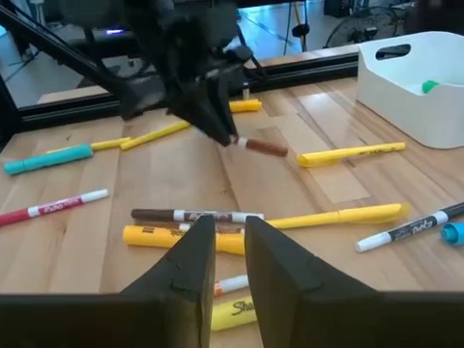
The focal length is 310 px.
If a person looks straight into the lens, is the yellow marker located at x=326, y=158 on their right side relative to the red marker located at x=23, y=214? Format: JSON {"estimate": "no"}
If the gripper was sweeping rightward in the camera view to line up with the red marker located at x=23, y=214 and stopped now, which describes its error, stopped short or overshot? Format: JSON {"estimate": "overshot"}
